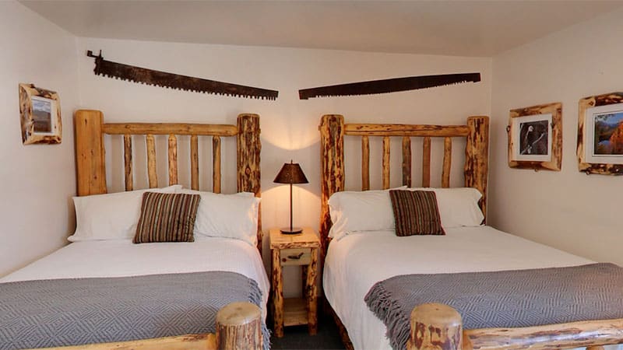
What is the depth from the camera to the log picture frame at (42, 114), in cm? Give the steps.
Opposite edges: (32, 83), (36, 144)
Physical size parallel to the image plane ≈ 35.9 cm
Apparent size = √((36 - 32)² + (144 - 83)²) = 61 px
Focal length ≈ 360 px
Depth = focal length × physical size / apparent size = 360 × 35.9 / 61 = 211.9 cm
